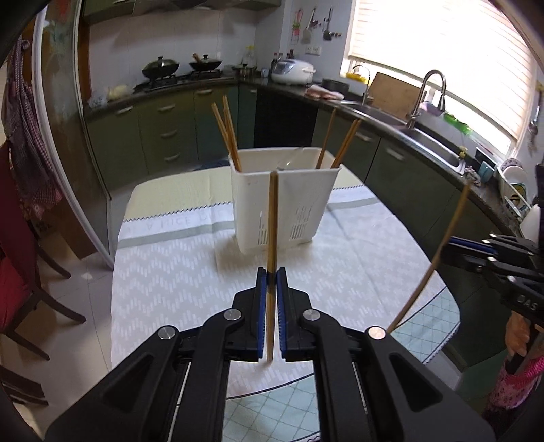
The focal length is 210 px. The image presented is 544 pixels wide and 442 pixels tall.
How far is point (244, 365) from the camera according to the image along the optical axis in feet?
0.72

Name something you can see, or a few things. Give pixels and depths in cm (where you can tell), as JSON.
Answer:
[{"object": "white zigzag-patterned cloth", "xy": [163, 272], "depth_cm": 30.3}, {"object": "red-cushioned wooden chair", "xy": [13, 289]}, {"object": "white slotted plastic utensil caddy", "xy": [282, 207]}]

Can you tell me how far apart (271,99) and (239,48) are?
3.703 ft

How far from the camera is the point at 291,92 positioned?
109.7 centimetres

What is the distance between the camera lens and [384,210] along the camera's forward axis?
18.56 inches

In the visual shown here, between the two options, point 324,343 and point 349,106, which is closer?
point 324,343

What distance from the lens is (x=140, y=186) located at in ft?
1.50

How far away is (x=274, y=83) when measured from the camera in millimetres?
1347

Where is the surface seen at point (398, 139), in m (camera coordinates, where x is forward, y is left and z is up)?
(0.720, -0.546, 0.356)

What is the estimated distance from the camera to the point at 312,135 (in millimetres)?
1133

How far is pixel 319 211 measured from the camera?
0.32 metres

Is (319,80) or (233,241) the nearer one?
(233,241)

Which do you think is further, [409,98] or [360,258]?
[409,98]

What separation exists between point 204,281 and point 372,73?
1.69 metres

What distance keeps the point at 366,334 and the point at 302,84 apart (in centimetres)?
169.3

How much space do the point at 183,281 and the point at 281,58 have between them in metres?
2.10

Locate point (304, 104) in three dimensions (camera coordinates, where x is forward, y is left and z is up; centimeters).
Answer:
(106.8, -20.2, 69.2)

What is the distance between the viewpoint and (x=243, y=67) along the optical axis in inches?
61.87
